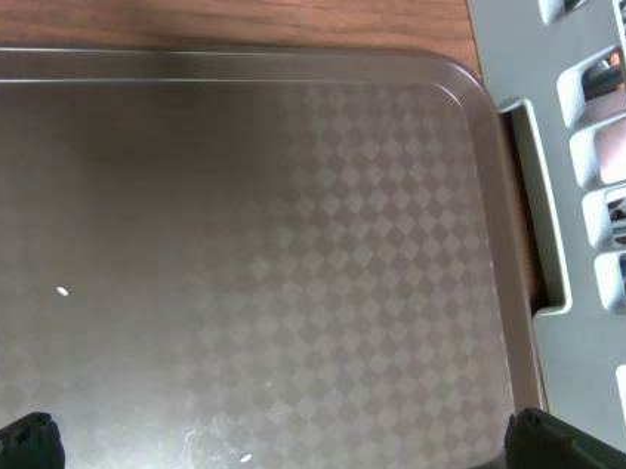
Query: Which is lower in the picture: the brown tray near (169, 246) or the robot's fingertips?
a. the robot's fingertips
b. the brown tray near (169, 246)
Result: a. the robot's fingertips
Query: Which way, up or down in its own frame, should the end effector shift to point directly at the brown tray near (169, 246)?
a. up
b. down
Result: b. down
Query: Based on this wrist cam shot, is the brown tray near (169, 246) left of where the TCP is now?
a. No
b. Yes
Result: b. Yes
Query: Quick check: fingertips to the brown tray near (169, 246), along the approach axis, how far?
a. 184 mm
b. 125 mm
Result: a. 184 mm
